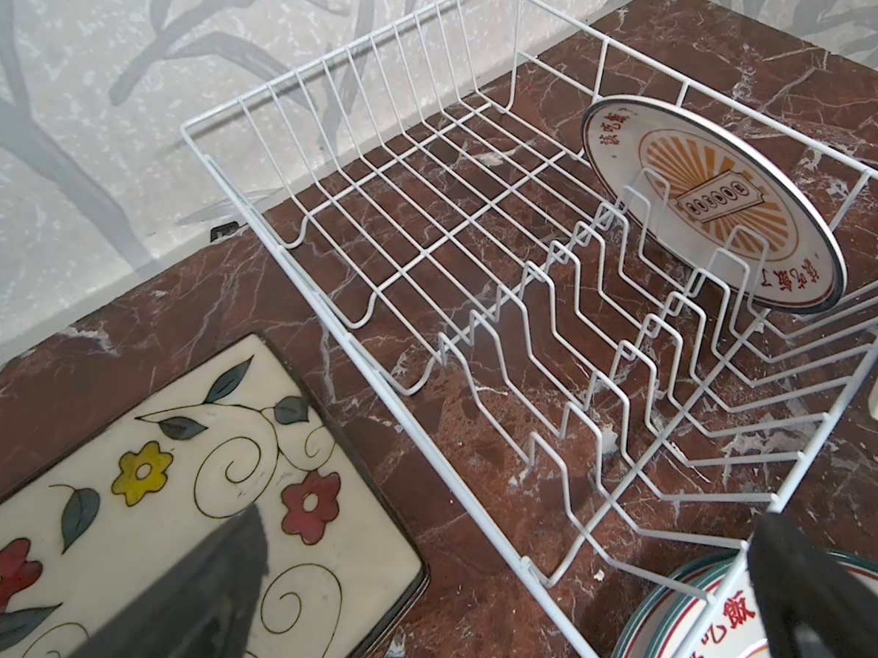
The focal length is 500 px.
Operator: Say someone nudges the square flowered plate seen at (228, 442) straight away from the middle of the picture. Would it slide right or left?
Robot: left
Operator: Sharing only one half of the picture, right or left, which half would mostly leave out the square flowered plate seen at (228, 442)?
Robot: right
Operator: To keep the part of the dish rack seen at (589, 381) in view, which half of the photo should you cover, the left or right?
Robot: left
